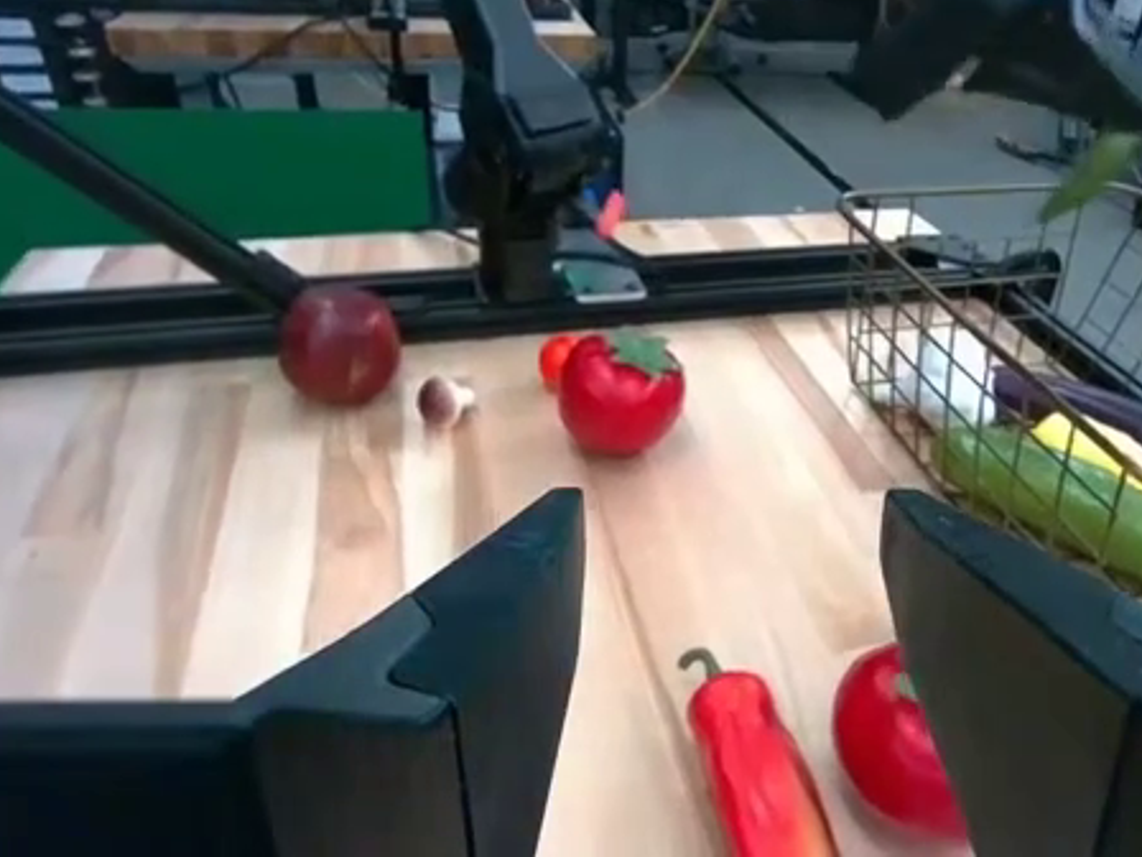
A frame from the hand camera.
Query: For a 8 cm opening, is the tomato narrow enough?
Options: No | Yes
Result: Yes
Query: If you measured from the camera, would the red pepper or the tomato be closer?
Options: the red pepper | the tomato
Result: the red pepper
